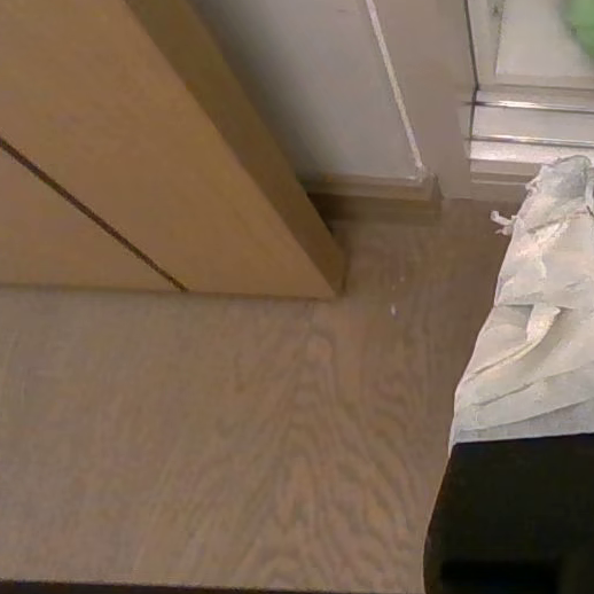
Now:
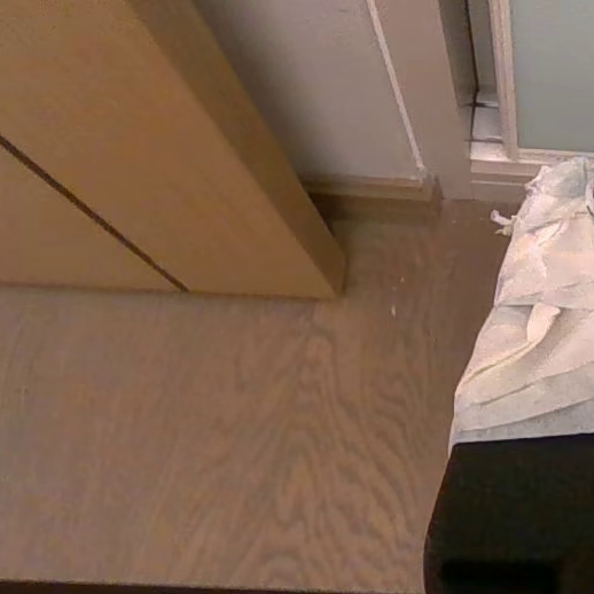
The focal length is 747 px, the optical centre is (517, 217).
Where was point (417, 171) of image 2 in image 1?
[417, 171]
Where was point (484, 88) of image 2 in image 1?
[484, 87]
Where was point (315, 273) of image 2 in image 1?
[315, 273]
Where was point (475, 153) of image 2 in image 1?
[475, 152]
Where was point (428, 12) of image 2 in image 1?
[427, 11]
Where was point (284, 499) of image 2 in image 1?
[285, 499]
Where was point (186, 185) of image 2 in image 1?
[185, 186]
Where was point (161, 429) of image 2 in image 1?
[161, 429]
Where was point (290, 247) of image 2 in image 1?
[290, 247]
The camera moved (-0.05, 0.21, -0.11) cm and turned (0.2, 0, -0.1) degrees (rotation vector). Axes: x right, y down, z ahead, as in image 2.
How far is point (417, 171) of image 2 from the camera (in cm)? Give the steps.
Match in image 1: (417, 171)
Lens distortion: small
Without the rotation = (417, 171) rotated by (-0.2, 0, 0.1) degrees = (417, 173)
Parallax in y = 173 - 171 = 2 px, too small to triangulate
Depth ≈ 73.2 cm
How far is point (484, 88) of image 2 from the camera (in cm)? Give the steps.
Match in image 1: (484, 87)
Lens distortion: small
Without the rotation = (484, 87) rotated by (-0.2, 0, 0.1) degrees = (484, 90)
Parallax in y = 90 - 88 = 2 px, too small to triangulate
Depth ≈ 72.4 cm
